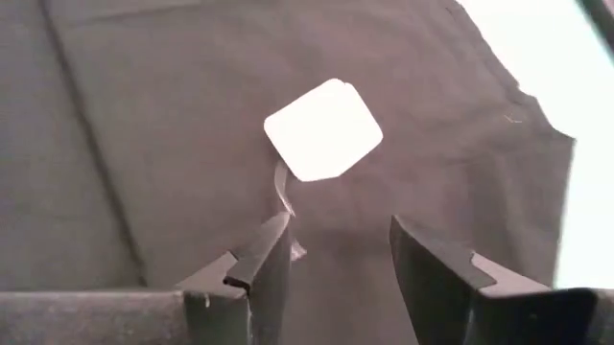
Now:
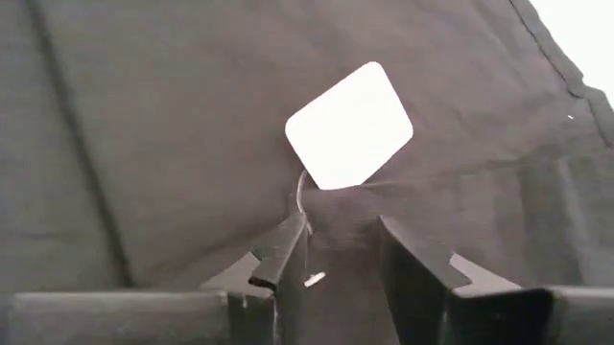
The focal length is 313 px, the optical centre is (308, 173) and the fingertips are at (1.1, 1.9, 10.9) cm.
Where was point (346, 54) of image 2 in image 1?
[318, 67]
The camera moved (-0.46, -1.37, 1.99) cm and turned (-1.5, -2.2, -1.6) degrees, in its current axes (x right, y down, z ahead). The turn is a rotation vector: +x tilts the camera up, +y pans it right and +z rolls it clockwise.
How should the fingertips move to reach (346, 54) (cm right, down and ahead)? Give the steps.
Same point in image 1: (318, 67)
Lens distortion: small
Corrected for the turn = (318, 67) rotated by (1.5, 2.2, 1.6) degrees = (333, 58)
Shift in x = 333 - 346 = -13 px
Pixels from centre = 333 - 308 = 25 px
Depth = (focal length × move right - pixels from centre × move ahead) / shift = (313 × (-0.46) - 25 × 1.99) / (-13) = (-143.98 - 49.75) / (-13) = -193.73 / (-13) = 14.9 cm
Right of the camera = (x - centre x) × depth / focal length = (346 - 308) × 14.9 / 313 = 1.8 cm
Down from the camera = (y - centre y) × depth / focal length = (54 - 173) × 14.9 / 313 = -5.7 cm
Offset = (right, down, depth) - fingertips = (1.8, -5.7, 14.9) - (1.1, 1.9, 10.9) = (0.7, -7.6, 4.0) cm
Is that point where the fingertips would close? no
